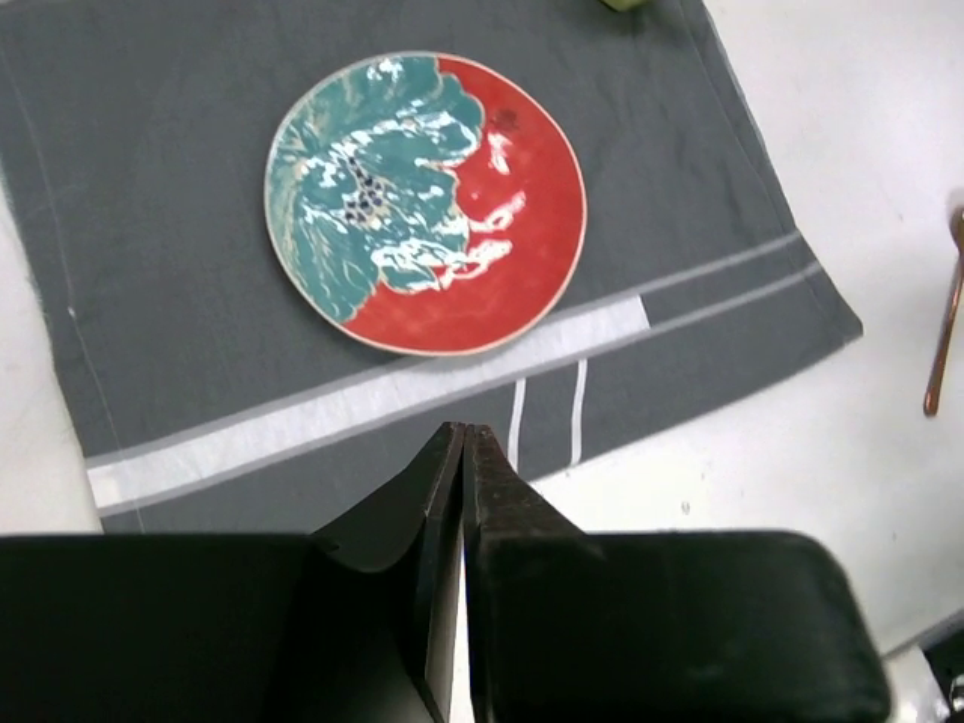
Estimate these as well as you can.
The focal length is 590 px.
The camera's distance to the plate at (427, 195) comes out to 41.0 cm.
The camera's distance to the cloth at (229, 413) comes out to 36.8 cm.
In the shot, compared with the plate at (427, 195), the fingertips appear lower.
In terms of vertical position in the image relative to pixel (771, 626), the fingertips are further up.
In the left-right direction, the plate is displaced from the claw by 3.4 cm to the left.
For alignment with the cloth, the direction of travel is left.
